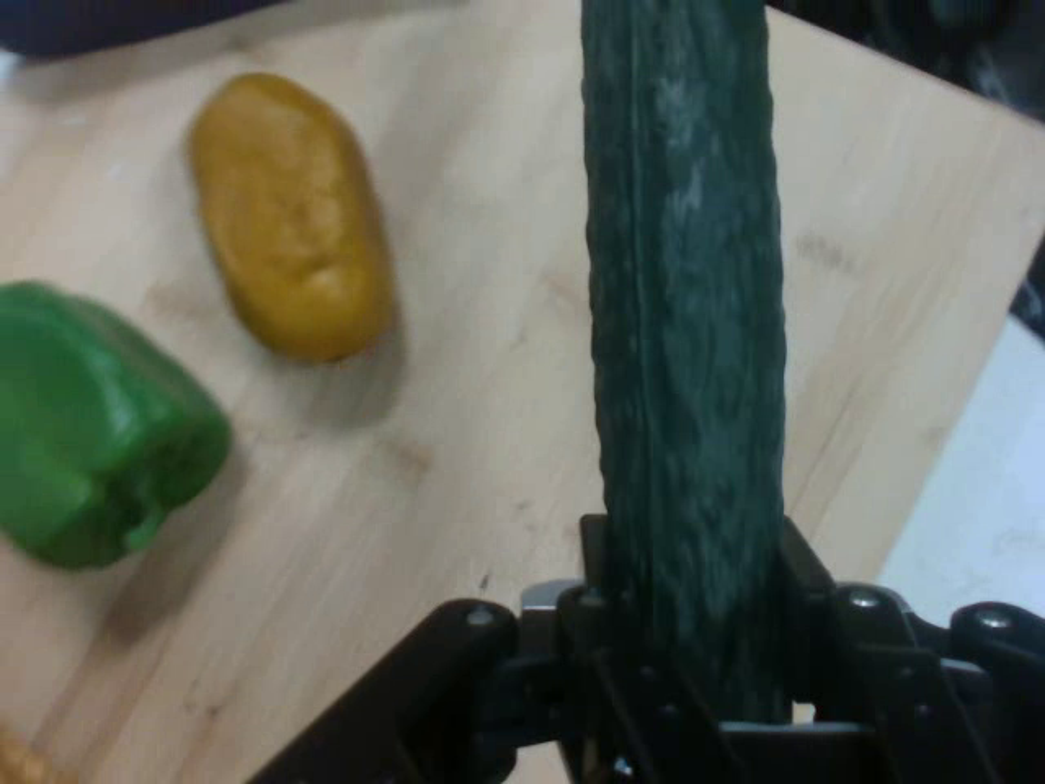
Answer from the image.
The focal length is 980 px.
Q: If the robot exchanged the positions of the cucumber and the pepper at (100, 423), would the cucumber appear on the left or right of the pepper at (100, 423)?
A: left
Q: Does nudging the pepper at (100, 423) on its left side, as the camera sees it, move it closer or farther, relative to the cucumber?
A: closer
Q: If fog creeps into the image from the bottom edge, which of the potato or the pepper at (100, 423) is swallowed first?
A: the pepper
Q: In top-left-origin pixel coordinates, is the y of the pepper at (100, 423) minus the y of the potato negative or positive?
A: positive
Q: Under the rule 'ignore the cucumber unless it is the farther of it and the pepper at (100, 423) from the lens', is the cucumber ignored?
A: yes
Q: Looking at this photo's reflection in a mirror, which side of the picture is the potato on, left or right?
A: right
